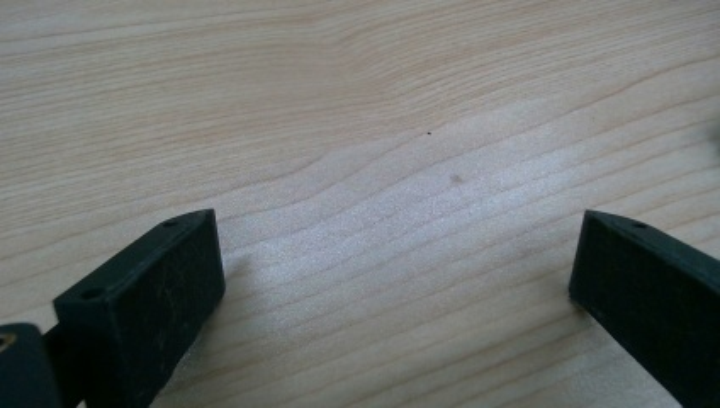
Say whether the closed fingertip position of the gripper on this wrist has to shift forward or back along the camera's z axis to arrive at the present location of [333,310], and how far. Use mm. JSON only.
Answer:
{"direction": "back", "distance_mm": 19}

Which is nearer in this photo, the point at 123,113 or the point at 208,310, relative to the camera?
the point at 208,310

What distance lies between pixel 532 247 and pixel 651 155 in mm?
54

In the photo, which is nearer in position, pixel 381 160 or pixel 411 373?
pixel 411 373

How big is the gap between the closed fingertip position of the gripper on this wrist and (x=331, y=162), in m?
0.028

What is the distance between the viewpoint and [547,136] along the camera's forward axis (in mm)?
119

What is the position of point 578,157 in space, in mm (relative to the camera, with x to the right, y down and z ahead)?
(69, -15, 115)

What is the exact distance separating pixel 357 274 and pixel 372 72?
0.074 meters

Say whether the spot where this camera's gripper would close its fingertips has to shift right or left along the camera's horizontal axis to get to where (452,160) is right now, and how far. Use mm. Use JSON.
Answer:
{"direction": "right", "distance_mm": 19}

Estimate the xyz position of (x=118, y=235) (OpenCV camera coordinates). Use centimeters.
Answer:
(-6.9, 0.9, 10.4)

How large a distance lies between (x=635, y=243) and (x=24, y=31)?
208 millimetres

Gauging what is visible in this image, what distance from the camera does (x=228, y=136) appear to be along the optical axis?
0.391 ft

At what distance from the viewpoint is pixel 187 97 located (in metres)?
0.126

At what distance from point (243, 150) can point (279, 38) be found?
52mm

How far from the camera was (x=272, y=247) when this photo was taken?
0.102 m

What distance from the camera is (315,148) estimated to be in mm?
117

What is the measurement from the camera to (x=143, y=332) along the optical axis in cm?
6.0

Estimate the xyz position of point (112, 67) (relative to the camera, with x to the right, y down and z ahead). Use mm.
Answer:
(-90, -50, 133)

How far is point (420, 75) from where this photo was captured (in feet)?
0.429

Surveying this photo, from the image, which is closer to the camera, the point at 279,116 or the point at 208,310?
the point at 208,310

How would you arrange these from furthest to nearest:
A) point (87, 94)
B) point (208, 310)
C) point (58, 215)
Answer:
1. point (87, 94)
2. point (58, 215)
3. point (208, 310)

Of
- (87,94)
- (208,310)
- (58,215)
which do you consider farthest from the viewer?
(87,94)

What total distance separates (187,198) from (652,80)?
0.162 m

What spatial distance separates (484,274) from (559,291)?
2.0 centimetres

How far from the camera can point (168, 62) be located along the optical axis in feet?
0.440

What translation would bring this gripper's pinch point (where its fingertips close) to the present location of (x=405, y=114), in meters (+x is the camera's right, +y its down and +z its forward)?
(0.005, -0.037, 0.010)

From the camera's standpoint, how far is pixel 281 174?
113mm
